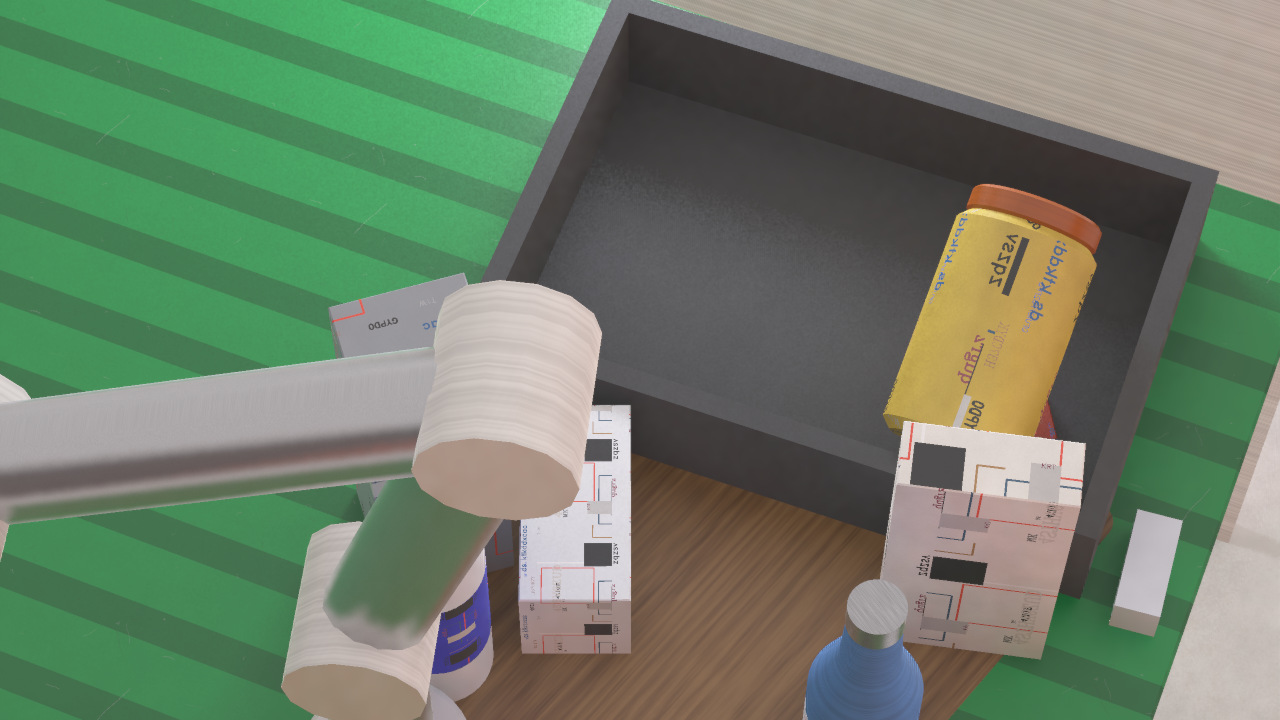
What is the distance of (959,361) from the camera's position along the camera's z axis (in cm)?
176.9

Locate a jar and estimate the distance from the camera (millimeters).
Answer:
(996,315), 1769 millimeters

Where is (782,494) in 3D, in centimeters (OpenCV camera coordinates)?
(8.2, 7.8, 185.1)

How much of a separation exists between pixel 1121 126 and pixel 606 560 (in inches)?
25.81

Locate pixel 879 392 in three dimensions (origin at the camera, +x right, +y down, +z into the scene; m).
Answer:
(0.142, 0.019, 1.893)

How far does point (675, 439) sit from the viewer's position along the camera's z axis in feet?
6.041

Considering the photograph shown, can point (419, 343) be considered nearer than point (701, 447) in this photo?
Yes

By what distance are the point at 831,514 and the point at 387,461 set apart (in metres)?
0.516

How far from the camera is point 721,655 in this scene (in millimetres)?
1809

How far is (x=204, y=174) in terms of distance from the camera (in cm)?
197.3

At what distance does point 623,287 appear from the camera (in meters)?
1.929

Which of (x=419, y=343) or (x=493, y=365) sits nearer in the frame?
(x=493, y=365)

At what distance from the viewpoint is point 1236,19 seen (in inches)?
82.51

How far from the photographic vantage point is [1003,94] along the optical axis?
2262 millimetres

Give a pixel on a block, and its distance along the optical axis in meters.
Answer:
[1145, 573], 1.808 meters

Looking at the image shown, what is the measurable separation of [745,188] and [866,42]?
1.133 feet

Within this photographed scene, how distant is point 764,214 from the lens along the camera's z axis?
1.956m

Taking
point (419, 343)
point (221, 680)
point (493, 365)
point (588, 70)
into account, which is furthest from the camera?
point (588, 70)

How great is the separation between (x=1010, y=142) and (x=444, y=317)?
2.031ft
